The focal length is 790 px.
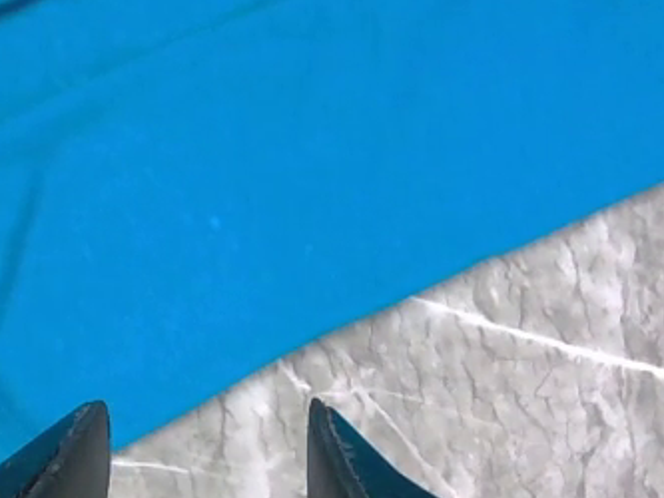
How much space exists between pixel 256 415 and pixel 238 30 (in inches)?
5.05

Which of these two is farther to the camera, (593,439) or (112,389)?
(593,439)

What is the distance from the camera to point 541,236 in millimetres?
292

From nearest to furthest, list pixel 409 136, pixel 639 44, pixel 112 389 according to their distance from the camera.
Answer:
pixel 112 389, pixel 409 136, pixel 639 44

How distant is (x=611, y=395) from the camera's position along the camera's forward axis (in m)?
0.302

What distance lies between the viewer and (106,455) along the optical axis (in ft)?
0.456

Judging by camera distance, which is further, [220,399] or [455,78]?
[455,78]

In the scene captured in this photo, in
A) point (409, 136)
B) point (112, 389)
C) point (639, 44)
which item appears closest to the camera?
point (112, 389)

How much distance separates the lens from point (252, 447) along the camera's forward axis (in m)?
0.265

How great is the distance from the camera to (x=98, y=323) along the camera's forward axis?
0.249 meters

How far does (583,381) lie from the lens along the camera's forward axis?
0.981 ft

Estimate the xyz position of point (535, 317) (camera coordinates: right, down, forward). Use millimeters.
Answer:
(73, 25, 294)

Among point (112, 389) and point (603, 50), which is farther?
point (603, 50)

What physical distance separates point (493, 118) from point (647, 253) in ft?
0.259

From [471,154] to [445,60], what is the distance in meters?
0.033

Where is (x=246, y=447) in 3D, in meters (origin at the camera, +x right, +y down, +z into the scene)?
(-0.029, 0.068, 0.264)

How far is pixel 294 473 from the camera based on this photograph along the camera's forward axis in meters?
0.269

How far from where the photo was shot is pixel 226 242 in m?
0.261

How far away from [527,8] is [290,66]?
0.086 metres

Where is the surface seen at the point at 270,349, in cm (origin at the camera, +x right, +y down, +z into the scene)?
(-2.1, 3.4, 26.5)

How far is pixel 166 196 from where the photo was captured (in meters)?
0.256

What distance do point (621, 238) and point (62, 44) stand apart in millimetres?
208
